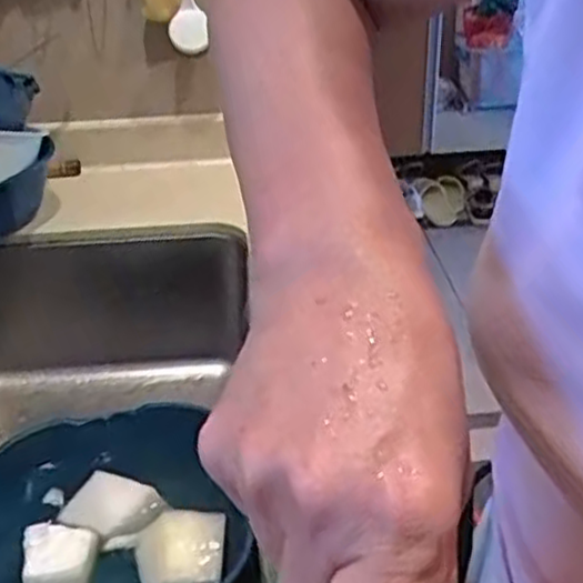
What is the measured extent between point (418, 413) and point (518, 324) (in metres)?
0.083

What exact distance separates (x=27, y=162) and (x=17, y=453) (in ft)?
1.081

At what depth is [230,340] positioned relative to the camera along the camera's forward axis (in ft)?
3.253

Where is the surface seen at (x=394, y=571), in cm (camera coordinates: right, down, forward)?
(2.4, 6.6, 19.6)

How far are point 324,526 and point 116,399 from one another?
32.00 inches

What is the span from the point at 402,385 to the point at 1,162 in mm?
724

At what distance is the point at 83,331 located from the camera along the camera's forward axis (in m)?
1.043

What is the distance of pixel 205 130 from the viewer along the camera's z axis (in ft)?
3.425

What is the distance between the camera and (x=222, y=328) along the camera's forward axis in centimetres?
98.5

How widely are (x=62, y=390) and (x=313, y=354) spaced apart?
0.797m

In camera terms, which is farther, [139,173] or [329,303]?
[139,173]

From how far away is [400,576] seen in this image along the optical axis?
0.196 metres

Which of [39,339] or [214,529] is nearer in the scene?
[214,529]

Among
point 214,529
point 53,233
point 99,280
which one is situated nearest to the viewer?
point 214,529

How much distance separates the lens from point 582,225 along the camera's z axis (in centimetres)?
25.4

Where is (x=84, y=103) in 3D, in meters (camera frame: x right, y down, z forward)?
(-0.262, -0.238, 0.992)

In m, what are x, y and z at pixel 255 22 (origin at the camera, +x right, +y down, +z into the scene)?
(-0.014, -0.109, 0.319)

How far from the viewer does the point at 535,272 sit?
0.888 ft

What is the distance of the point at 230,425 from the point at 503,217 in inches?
4.86

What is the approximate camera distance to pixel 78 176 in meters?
1.014

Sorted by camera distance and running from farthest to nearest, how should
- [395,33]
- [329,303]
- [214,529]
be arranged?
[214,529], [395,33], [329,303]

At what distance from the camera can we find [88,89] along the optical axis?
0.978m

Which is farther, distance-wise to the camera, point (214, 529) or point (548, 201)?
point (214, 529)
